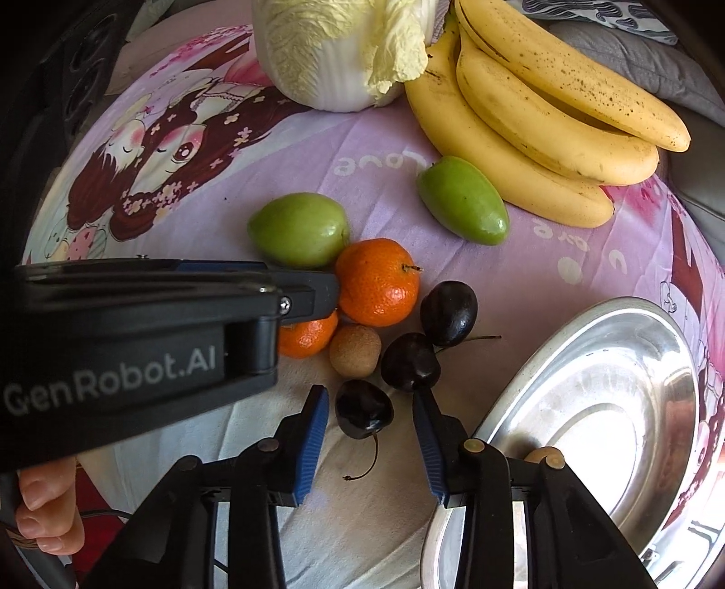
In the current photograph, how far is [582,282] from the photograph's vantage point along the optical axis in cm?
13.5

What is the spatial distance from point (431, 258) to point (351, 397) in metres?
0.083

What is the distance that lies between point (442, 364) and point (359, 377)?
42mm

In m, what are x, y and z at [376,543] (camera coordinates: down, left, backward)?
(0.124, -0.005, -0.118)

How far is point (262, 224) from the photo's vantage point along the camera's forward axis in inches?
4.86

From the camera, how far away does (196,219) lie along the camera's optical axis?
155mm

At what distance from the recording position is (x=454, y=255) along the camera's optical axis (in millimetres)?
145

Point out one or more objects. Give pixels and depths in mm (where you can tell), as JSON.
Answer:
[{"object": "dark cherry", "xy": [364, 414], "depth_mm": 115}, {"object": "mandarin", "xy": [308, 337], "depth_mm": 119}, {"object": "napa cabbage", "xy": [344, 50]}, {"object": "shiny metal plate", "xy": [589, 407], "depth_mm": 125}, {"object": "bananas", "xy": [534, 131], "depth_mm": 101}, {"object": "small brown fruit", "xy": [355, 350], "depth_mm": 123}]

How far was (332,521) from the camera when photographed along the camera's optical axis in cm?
12.1

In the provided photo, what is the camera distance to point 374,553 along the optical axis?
11.6cm

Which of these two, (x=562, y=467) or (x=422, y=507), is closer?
(x=562, y=467)

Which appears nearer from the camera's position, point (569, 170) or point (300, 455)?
point (300, 455)

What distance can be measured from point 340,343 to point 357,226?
0.066 m

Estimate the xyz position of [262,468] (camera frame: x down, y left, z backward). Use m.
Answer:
(0.042, 0.030, -0.066)

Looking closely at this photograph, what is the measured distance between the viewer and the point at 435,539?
9.2 cm

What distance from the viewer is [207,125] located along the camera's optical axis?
16.9 cm

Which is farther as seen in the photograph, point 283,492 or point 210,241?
point 210,241

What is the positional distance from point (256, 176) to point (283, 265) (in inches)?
3.05
